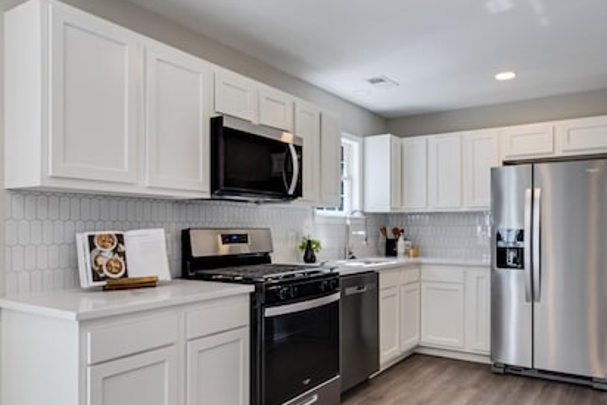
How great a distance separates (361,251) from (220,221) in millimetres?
2106

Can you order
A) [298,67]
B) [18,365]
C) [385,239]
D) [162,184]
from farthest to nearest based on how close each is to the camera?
[385,239] > [298,67] > [162,184] > [18,365]

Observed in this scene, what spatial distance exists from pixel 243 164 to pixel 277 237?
1.06m

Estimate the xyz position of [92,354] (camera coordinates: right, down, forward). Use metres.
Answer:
(-0.79, 0.57, 1.80)

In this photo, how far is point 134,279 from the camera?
2457mm

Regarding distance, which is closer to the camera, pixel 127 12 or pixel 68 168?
pixel 68 168

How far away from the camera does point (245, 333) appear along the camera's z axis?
251 cm

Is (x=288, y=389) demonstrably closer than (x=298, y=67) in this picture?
Yes

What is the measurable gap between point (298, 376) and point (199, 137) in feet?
4.82

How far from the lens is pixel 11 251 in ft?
7.28

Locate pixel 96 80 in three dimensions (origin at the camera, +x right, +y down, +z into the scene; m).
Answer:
(-0.93, -0.54, 2.26)

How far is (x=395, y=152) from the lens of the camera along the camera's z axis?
503 centimetres

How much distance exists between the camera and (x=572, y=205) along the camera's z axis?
3647 millimetres

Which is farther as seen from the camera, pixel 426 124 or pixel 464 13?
pixel 426 124

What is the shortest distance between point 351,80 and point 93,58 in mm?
2440

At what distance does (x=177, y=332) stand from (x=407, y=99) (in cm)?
348

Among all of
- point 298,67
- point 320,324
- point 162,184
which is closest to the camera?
point 162,184

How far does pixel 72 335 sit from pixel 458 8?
2628 millimetres

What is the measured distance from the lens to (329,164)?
12.9ft

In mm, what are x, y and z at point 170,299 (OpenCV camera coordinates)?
(-573, 422, 2096)

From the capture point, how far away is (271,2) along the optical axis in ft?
9.42

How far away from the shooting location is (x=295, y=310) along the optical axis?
2.74 metres

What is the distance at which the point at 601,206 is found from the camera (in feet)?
11.6
